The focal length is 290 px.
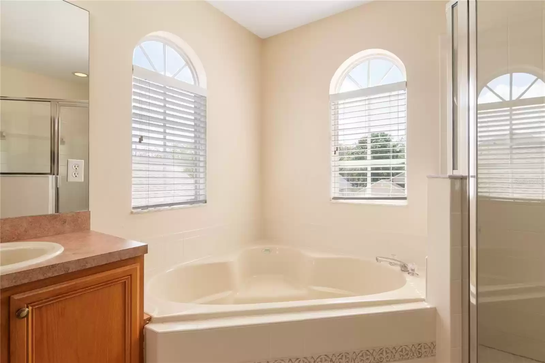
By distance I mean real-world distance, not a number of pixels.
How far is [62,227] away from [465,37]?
7.98ft

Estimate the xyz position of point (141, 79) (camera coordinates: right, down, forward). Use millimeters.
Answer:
(-897, -697, 2021)

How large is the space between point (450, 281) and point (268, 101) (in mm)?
2214

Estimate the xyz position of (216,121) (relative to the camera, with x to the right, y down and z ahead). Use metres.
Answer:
(-0.48, -0.51, 2.54)

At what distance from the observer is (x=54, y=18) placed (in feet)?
5.13

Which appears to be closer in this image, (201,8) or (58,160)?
(58,160)

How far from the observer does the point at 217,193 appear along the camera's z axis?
8.36 feet

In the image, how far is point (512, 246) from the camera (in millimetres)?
1545

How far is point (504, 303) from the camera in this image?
1.55 m

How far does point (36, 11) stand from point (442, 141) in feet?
8.45

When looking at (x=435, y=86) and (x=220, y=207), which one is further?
(x=220, y=207)

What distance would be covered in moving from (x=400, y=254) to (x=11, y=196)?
97.5 inches

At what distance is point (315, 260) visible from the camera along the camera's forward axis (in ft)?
8.28

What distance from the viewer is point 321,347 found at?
147 centimetres

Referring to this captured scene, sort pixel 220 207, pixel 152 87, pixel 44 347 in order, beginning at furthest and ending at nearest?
pixel 220 207, pixel 152 87, pixel 44 347

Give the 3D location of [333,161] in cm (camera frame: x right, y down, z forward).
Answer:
(56, -18, 268)

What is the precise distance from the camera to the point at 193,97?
239cm

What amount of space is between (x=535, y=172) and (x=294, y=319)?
1.42 meters

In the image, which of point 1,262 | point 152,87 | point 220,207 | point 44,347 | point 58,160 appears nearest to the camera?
point 44,347

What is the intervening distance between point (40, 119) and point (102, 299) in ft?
3.26

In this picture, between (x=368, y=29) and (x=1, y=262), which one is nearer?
(x=1, y=262)

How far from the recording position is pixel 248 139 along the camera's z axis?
9.50 feet

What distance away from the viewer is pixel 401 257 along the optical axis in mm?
2311
